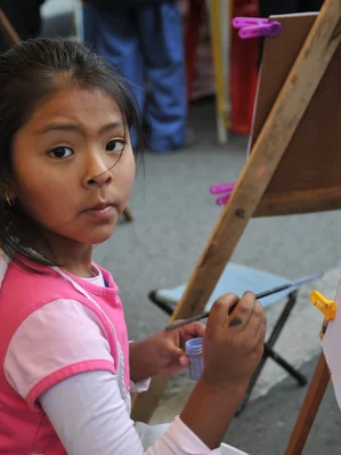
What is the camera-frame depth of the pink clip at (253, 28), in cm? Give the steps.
Edges: (232, 26), (281, 28)
Physical span across the line of sight: about 5.2 cm
Span in the image = sqrt((281 - 232)^2 + (28 - 26)^2) = 49 px
Focal length: about 1830 px
Distance = focal length * physical span / span in the image = 1830 * 5.2 / 49 = 194.2 cm
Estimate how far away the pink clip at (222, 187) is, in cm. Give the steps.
Edges: (209, 190), (235, 185)
Physical span across the line of sight: about 3.0 cm
Span in the image = sqrt((235 - 209)^2 + (190 - 185)^2) = 26 px
Distance = focal length * physical span / span in the image = 1830 * 3.0 / 26 = 211.2 cm
